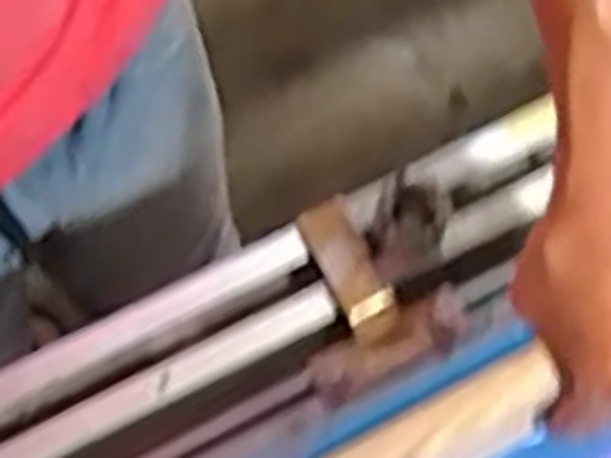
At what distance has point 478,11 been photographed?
1.529 meters

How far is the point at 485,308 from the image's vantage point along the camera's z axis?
0.648 m

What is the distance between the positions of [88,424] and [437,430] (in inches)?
7.32

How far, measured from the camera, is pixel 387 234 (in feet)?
2.122

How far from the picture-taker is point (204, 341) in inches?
25.31

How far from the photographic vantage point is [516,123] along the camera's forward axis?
0.668 m

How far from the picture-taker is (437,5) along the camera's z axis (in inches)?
60.67

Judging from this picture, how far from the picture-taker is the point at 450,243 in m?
0.668

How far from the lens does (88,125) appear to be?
712 mm

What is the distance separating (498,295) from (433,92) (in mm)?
879

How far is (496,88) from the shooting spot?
1496 millimetres

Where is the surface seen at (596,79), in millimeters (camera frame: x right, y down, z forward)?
(113, -58, 491)

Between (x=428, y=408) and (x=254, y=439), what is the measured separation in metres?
0.123

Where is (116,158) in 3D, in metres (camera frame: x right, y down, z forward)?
(-0.111, -0.041, 0.751)

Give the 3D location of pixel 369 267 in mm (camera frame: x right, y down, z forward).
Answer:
(33, 20, 646)

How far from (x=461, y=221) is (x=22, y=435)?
25.1cm
